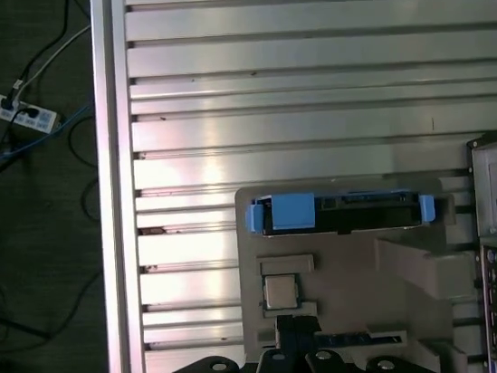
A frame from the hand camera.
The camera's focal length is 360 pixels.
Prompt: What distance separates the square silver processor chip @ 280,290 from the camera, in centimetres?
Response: about 35.8 cm

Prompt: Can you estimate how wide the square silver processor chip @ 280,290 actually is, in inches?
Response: about 1.3 in

